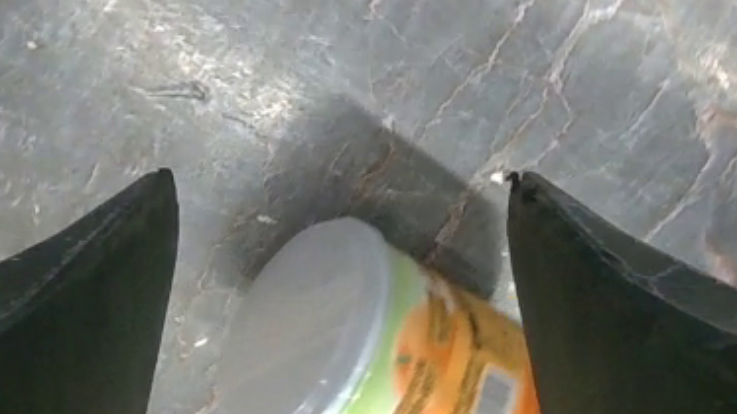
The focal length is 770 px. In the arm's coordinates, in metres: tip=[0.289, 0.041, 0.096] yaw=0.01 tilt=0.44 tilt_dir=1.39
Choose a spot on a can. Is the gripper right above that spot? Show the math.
Can: at (375, 377)
Where the gripper would land: (316, 37)
Gap right in the image ≈ 0.011 m
Gap up in the image ≈ -0.071 m
Image right, in the arm's axes = (cos(yaw), sin(yaw)) = (cos(0.01), sin(0.01)) = (1.000, 0.010)
Image up, in the arm's axes = (-sin(yaw), cos(yaw)) = (-0.010, 1.000)
Move = gap right * image right + gap up * image up = 0.011 * (1.000, 0.010) + (-0.071) * (-0.010, 1.000) = (0.012, -0.071) m
Target = tip + move = (0.289, 0.041) + (0.012, -0.071) = (0.301, -0.030) m
Distance to move = sqrt(0.012^2 + (-0.071)^2) = 0.072 m
Lined up (within 0.02 m)? 0.072 >= 0.02, so no
